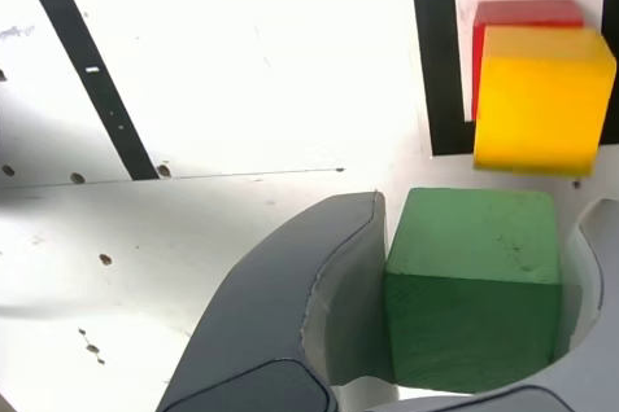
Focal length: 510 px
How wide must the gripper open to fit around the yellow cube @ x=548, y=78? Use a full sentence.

The real width of the yellow cube @ x=548, y=78 is roughly 3.8 cm.

